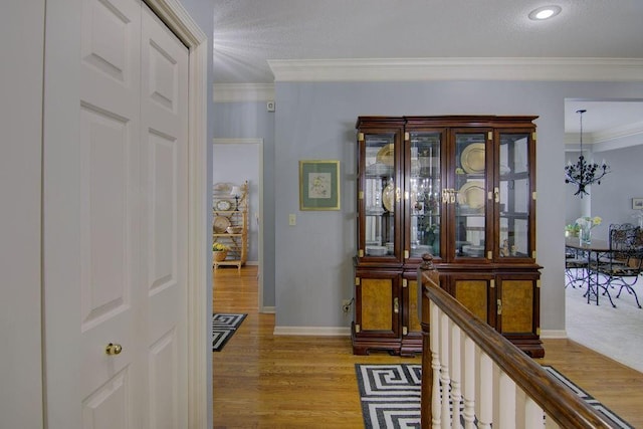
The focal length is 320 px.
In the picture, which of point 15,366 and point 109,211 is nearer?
point 15,366

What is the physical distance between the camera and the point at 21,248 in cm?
67

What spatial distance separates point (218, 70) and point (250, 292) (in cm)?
302

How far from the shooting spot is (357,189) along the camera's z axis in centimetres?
317

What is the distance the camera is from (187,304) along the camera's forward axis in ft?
4.87

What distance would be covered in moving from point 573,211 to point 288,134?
7299 mm

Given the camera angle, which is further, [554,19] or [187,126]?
[554,19]

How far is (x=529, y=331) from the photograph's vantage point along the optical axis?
2832 millimetres

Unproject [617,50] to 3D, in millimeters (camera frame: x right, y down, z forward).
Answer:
(2663, -1474, 2906)

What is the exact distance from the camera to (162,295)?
129 centimetres

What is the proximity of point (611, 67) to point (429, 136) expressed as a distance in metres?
1.98

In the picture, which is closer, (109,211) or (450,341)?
(109,211)

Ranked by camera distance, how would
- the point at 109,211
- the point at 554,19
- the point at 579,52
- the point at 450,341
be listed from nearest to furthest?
1. the point at 109,211
2. the point at 450,341
3. the point at 554,19
4. the point at 579,52

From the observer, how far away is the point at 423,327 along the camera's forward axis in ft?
4.98

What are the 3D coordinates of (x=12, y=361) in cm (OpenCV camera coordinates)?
(-61, 29, 64)

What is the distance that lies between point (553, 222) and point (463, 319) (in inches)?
110

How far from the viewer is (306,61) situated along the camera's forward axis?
3121mm

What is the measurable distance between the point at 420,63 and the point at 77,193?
3107mm

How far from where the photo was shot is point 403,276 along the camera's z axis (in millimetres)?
2846

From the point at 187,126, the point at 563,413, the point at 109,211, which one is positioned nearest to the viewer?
the point at 563,413

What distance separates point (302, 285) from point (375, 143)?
156 centimetres

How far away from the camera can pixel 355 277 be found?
2.96 m

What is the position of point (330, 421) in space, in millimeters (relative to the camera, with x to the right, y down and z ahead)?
(52, 1253, 1955)
